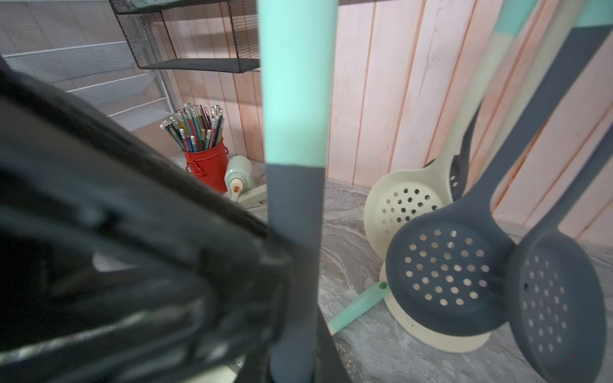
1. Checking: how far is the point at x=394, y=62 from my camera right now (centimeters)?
39 cm
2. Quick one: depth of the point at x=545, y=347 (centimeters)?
15 cm
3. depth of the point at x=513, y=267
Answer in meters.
0.16 m
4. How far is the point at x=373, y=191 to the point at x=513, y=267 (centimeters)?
14 cm
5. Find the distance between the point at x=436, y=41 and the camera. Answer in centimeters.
35 cm
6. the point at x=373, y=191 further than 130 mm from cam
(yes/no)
yes
